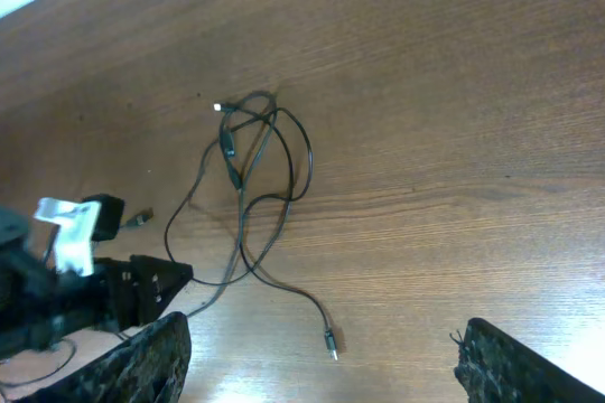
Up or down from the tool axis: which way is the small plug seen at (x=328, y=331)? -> down
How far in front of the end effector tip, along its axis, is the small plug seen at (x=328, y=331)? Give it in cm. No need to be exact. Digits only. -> 27
